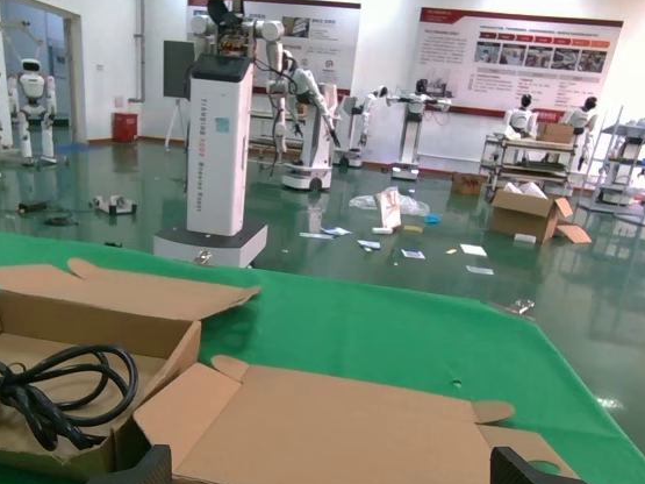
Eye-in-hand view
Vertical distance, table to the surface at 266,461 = 1.6 in
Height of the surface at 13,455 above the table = 1.1 in
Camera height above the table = 10.9 in
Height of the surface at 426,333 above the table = 0.0 in
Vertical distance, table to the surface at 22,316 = 1.0 in
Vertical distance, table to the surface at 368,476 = 1.4 in
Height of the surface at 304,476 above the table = 1.7 in
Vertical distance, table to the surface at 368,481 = 1.6 in
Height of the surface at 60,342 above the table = 0.0 in
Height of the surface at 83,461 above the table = 1.3 in
